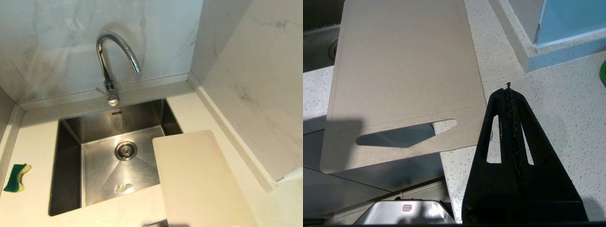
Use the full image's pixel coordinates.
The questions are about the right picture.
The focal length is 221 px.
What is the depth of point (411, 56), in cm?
40.2
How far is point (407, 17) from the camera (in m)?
0.445
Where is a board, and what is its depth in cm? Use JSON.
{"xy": [402, 72], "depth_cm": 38.6}
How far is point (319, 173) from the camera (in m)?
0.580
